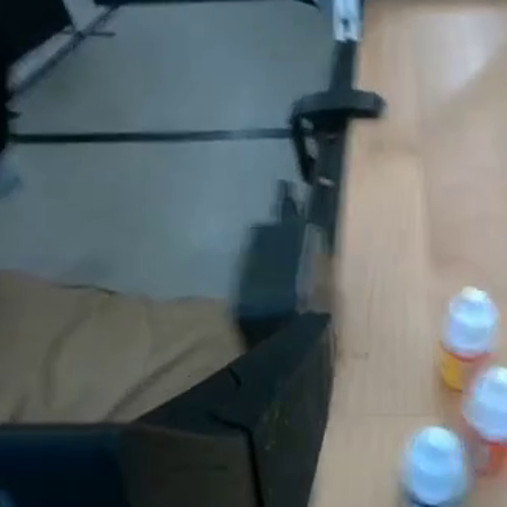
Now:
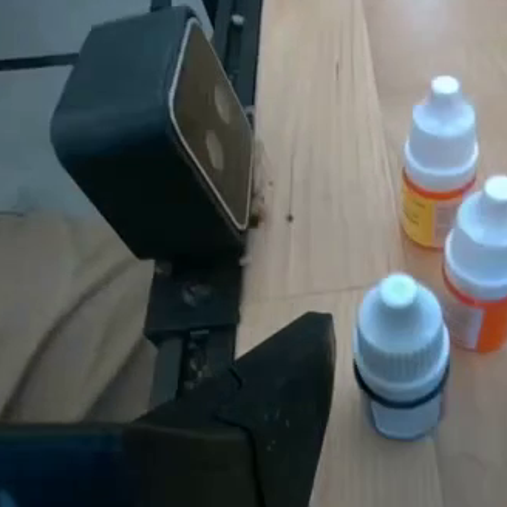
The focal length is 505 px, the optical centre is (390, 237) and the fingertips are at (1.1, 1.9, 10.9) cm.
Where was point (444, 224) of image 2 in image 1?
[466, 376]
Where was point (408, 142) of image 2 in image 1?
[445, 323]
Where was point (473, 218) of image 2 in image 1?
[485, 391]
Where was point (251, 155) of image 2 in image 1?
[338, 306]
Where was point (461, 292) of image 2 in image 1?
[475, 433]
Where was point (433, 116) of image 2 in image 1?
[464, 313]
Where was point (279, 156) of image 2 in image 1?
[356, 302]
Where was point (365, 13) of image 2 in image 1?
[425, 188]
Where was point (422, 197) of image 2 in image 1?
[452, 356]
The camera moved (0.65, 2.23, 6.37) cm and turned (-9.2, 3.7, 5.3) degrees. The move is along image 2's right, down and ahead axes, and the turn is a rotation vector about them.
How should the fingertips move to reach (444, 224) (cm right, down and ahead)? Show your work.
In image 1: (466, 376)
Lens distortion: small
With the camera's turn undone = (466, 376) rotated by (9.2, -3.7, -5.3) degrees = (440, 285)
Parallax in y = 285 - 224 = 61 px
Pixels from centre = 285 - 237 = 48 px
Depth = (focal length · move down - pixels from centre · move ahead) / parallax = (505 · 2.23 - 48 · 6.37) / 61 = (1126.15 - 305.76) / 61 = 820.39 / 61 = 13.4 cm
Right of the camera = (x - centre x) · depth / focal length = (444 - 390) · 13.4 / 505 = 1.4 cm
Down from the camera = (y - centre y) · depth / focal length = (224 - 237) · 13.4 / 505 = -0.3 cm
From the fingertips = (right, down, depth) - fingertips = (1.4, -0.3, 13.4) - (1.1, 1.9, 10.9) = (0.3, -2.2, 2.5) cm
Would the fingertips close on that exact spot? no
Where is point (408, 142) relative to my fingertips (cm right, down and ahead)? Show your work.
In image 1: (445, 323)
Lens distortion: small
With the camera's turn undone = (445, 323) rotated by (9.2, -3.7, -5.3) degrees = (415, 237)
Parallax in y = 237 - 142 = 95 px
Pixels from centre = 237 - 237 = 0 px
Depth = (focal length · move down - pixels from centre · move ahead) / parallax = (505 · 2.23 - 0 · 6.37) / 95 = (1126.15 - 0) / 95 = 1126.15 / 95 = 11.9 cm
Right of the camera = (x - centre x) · depth / focal length = (408 - 390) · 11.9 / 505 = 0.4 cm
Down from the camera = (y - centre y) · depth / focal length = (142 - 237) · 11.9 / 505 = -2.2 cm
From the fingertips = (right, down, depth) - fingertips = (0.4, -2.2, 11.9) - (1.1, 1.9, 10.9) = (-0.7, -4.1, 1.0) cm
Would the fingertips close on that exact spot? no
